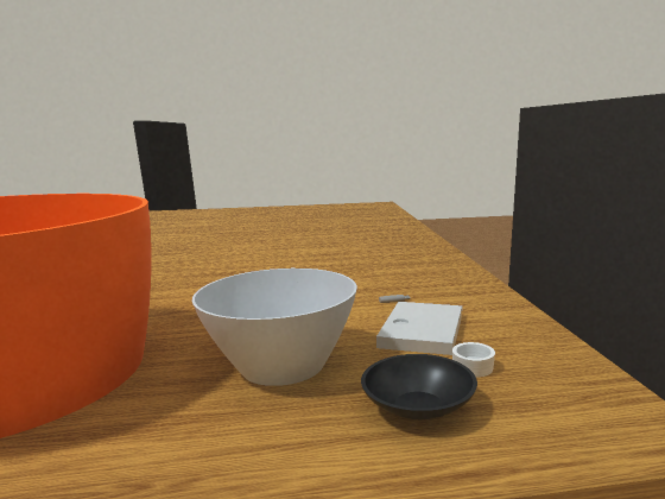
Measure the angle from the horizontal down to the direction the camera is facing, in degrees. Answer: 13
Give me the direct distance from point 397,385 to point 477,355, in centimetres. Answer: 8.7
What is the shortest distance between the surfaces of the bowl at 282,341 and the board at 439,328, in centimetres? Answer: 3.9
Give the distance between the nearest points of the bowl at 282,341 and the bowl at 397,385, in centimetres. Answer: 3.7
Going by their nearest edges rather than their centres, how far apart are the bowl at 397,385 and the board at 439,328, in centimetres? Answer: 4.9
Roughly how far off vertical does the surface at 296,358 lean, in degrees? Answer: 26
